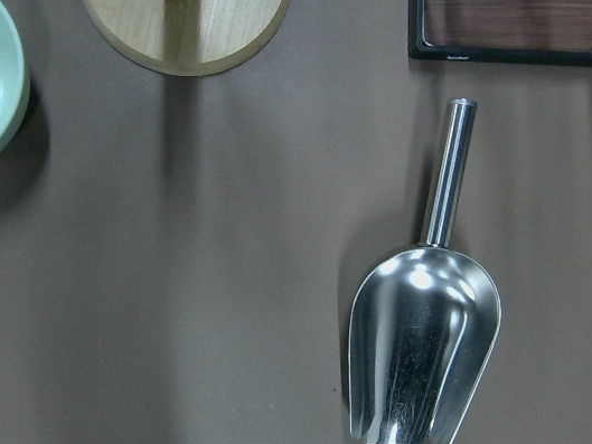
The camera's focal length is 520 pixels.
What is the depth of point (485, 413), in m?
0.371
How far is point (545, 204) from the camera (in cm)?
38.1
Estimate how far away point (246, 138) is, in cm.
36.7
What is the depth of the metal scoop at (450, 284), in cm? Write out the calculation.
Actual size ≈ 7.8 cm
Edges: (387, 259), (499, 304)
Size in pixels = √((499 - 387)² + (304 - 259)²) = 121 px
Depth = focal length · actual size / size in pixels = 520 · 7.8 / 121 = 33.5 cm
